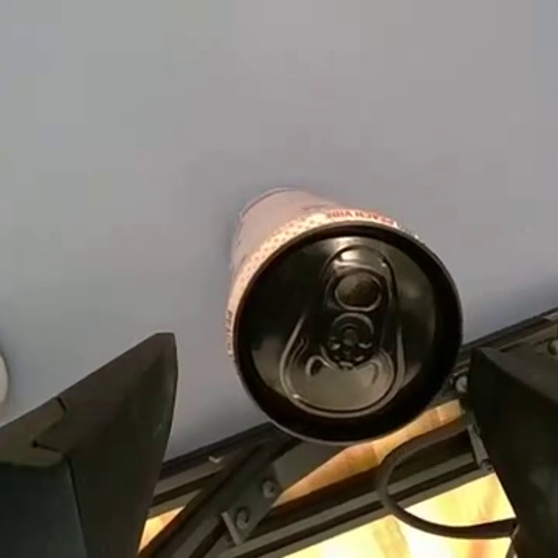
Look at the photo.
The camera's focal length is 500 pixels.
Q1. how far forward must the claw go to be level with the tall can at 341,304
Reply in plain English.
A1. Along the tool axis, the tall can at 341,304 sits beyond the tool tip by 0.9 cm.

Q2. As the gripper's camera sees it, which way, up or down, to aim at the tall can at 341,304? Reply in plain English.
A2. To point straight at the tall can at 341,304, the robot's hand shifts in its camera picture up.

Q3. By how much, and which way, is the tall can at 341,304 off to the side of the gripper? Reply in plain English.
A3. Laterally, the tall can at 341,304 lies away from the gripper tips by 0.1 cm right.

